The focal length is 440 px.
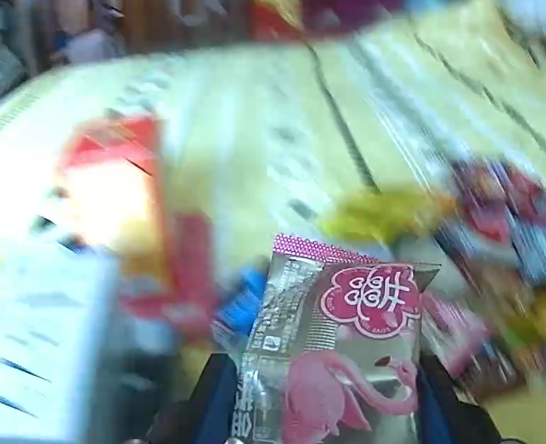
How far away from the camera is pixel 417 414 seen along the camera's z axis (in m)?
0.088

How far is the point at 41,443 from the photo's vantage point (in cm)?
13.5

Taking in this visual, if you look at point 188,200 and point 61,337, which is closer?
point 61,337

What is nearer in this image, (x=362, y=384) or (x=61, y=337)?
(x=362, y=384)

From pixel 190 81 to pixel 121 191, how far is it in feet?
2.288

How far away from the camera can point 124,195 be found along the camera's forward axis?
303 millimetres

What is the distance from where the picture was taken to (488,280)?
1.148 feet

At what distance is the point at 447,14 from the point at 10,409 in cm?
142.8

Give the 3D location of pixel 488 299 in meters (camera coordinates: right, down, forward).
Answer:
(0.180, 0.063, 0.328)

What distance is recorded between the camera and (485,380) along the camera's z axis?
278 mm

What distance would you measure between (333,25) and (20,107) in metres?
1.101

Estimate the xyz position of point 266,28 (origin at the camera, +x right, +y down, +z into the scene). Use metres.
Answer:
(-0.039, -0.772, 1.613)

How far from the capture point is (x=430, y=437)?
8.1 centimetres

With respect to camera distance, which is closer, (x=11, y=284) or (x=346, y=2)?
(x=11, y=284)

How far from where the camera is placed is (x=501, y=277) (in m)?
0.350

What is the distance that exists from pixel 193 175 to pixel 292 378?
496 mm

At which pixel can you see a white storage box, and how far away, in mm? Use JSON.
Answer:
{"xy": [20, 352], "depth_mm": 172}

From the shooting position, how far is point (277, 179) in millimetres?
550
